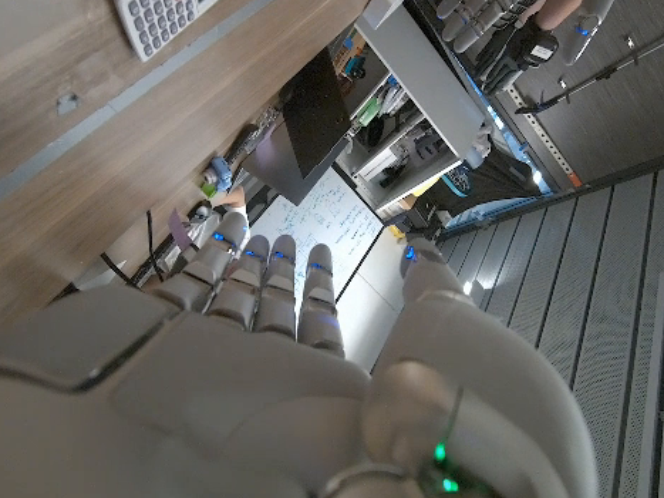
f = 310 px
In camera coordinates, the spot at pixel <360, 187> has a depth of 8 feet.
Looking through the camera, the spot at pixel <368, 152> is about 8 feet away.
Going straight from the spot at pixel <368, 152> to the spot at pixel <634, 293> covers 5 feet.
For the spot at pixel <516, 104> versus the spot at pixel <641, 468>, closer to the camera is the spot at pixel <641, 468>.
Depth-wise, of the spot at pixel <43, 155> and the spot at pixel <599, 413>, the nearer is the spot at pixel <43, 155>.
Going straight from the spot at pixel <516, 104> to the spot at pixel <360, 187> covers 4 feet.
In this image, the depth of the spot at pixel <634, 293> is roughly 5 feet.
